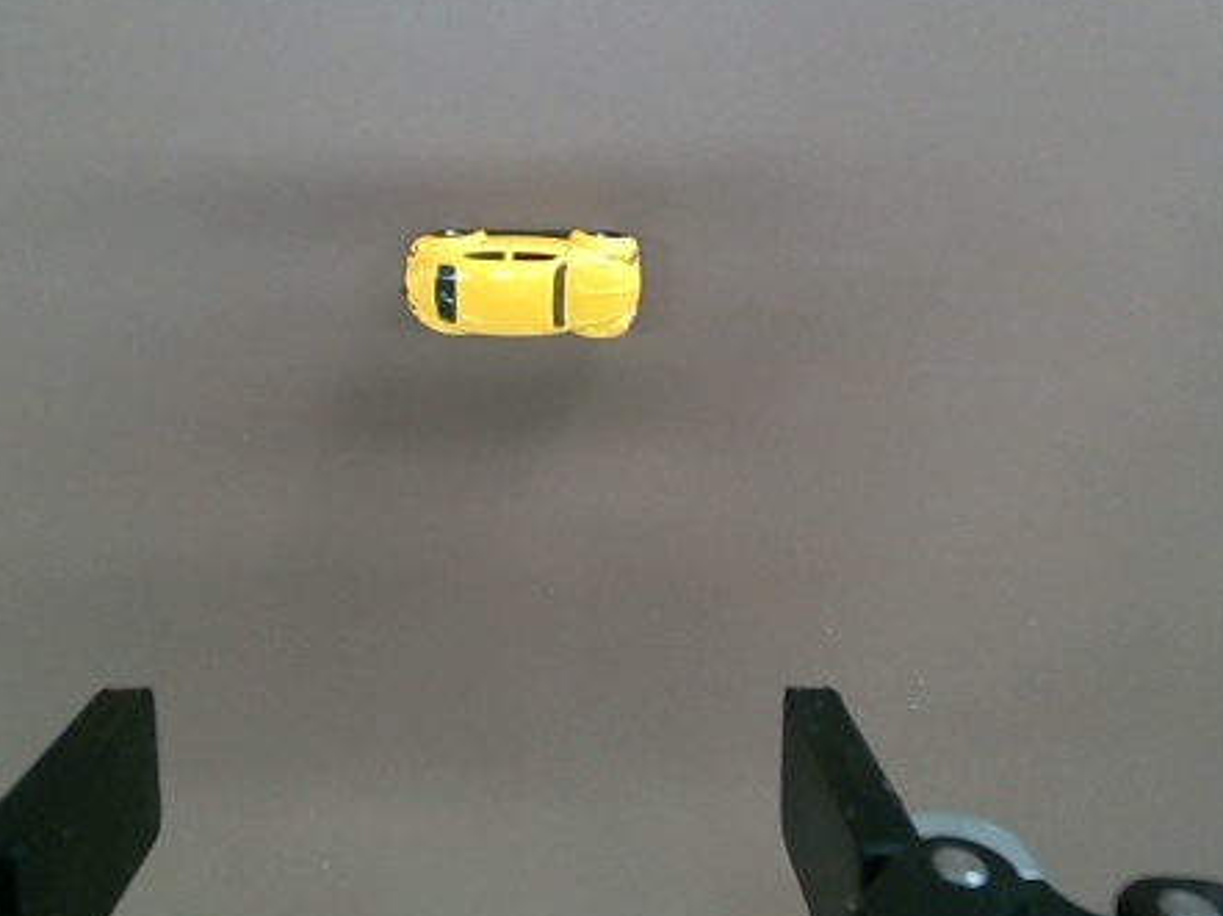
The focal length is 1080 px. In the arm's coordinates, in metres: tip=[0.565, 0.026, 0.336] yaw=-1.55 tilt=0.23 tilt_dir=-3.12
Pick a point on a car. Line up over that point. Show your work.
Car: at (471, 280)
Going straight down, the gripper lands at: (515, 208)
Gap right in the picture ≈ -0.018 m
Gap up in the picture ≈ -0.024 m
Picture right, in the arm's axes = (cos(yaw), sin(yaw)) = (cos(-1.55), sin(-1.55)) = (0.021, -1.000)
Picture up, in the arm's axes = (-sin(yaw), cos(yaw)) = (1.000, 0.021)
Move = gap right × picture right + gap up × picture up = -0.018 × (0.021, -1.000) + (-0.024) × (1.000, 0.021) = (-0.024, 0.017) m
New position = tip + move = (0.565, 0.026) + (-0.024, 0.017) = (0.541, 0.043) m
Length of the move = √((-0.024)² + 0.017²) = 0.029 m
Already lined up (within 0.02 m)? 0.029 ≥ 0.02, so no
